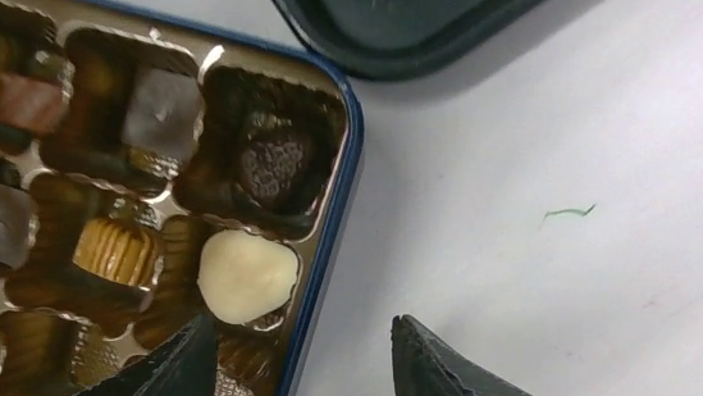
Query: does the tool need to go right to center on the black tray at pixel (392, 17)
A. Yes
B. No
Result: A.
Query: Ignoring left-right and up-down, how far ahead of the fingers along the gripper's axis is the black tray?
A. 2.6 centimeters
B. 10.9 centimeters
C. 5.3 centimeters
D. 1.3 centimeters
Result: B.
